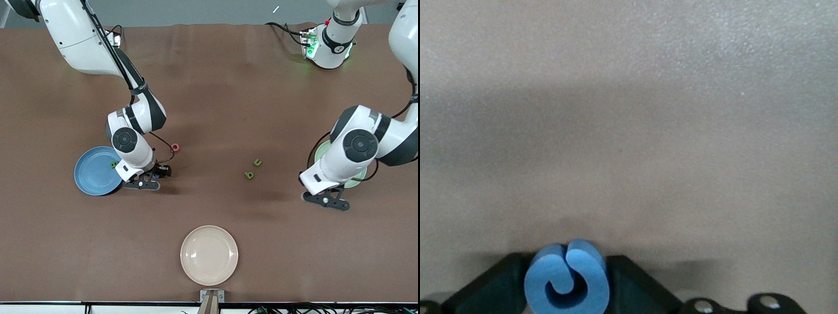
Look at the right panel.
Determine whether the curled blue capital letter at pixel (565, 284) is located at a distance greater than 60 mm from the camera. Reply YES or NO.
YES.
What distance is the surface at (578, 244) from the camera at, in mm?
142 mm.
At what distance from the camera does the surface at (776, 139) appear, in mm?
142 mm.
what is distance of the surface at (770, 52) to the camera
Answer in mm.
136 mm.
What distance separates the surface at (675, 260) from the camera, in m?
0.150 m.
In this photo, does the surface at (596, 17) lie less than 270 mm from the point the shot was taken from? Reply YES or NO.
YES.
